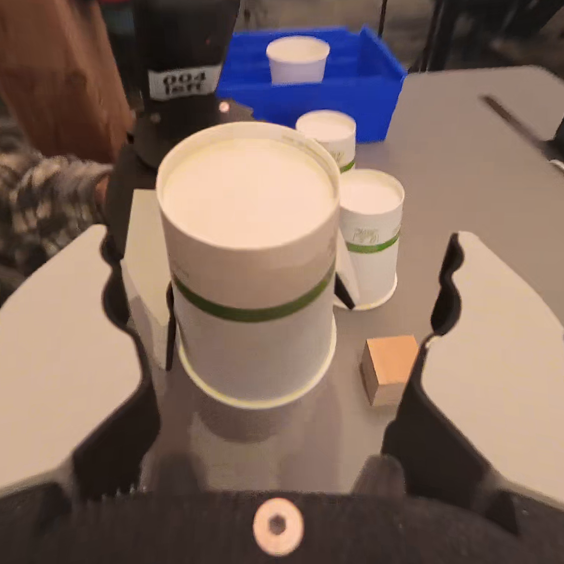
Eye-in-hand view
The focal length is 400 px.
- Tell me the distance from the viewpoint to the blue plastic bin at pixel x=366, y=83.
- 19.8 in
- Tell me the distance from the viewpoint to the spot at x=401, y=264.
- 16.9 in
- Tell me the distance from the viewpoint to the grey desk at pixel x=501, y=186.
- 20.2 in
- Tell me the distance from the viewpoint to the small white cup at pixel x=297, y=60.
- 20.3 in
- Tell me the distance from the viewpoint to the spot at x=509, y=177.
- 20.8 in
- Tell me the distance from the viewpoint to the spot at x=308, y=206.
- 5.1 in
